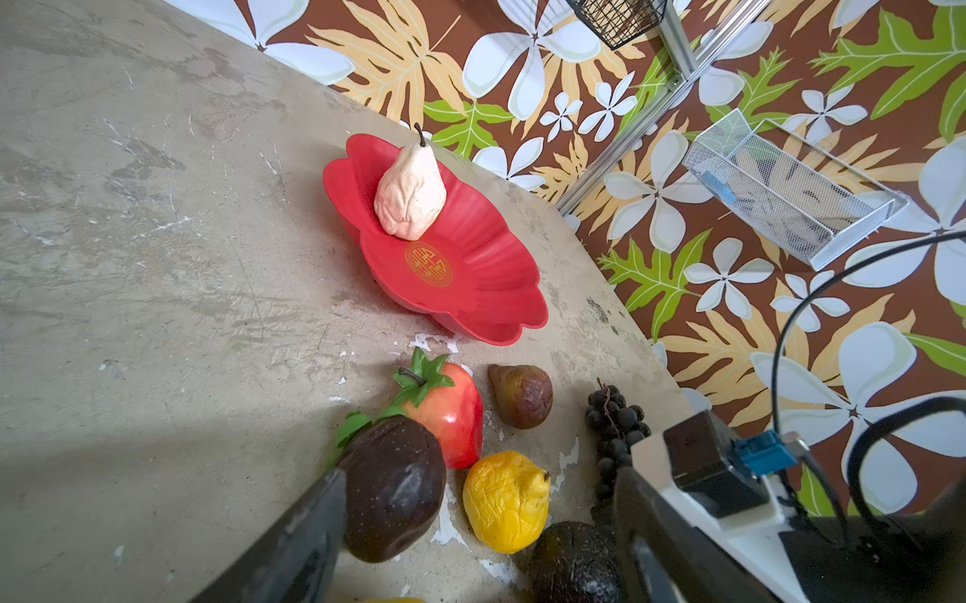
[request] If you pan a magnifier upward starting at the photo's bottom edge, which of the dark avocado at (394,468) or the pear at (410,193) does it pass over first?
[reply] the dark avocado
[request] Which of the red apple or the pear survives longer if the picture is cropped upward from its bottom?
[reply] the pear
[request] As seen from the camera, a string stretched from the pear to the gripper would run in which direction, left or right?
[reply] right
